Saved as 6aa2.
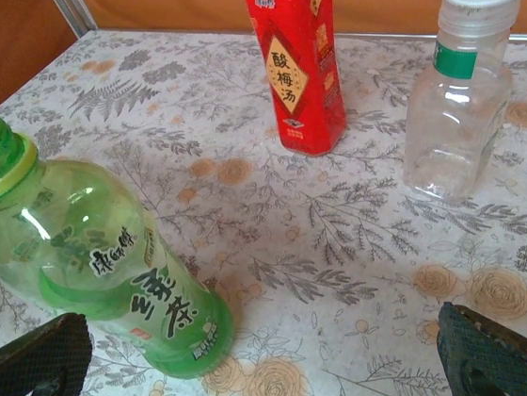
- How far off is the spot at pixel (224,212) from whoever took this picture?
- It's about 36.1cm away.
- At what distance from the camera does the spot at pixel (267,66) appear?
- About 31.8cm from the camera.
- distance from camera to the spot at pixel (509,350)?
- Looks like 6.9cm.
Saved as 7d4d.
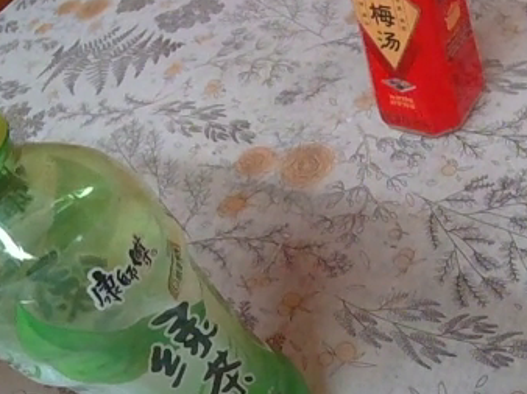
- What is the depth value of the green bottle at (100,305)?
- 17.7cm from the camera.
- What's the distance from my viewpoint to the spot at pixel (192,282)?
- Its depth is about 20.7cm.
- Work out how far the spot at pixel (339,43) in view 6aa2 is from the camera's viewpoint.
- 50.4cm, roughly.
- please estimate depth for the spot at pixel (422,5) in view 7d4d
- Approximately 31.3cm.
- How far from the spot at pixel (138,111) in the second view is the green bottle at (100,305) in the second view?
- It's about 36.4cm.
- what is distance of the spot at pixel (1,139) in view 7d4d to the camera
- It's about 16.0cm away.
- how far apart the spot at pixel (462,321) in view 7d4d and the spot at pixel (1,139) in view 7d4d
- They're about 22.7cm apart.
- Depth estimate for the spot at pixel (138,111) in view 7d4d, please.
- Approximately 52.2cm.
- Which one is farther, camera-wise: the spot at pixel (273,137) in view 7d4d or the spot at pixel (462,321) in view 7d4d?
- That would be the spot at pixel (273,137) in view 7d4d.
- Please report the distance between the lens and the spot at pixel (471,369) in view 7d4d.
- I'd estimate 27.8cm.
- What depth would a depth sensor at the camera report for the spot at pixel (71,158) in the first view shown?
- Depth: 47.9cm.
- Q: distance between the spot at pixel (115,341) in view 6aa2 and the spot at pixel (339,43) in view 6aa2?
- I'd say 45.0cm.
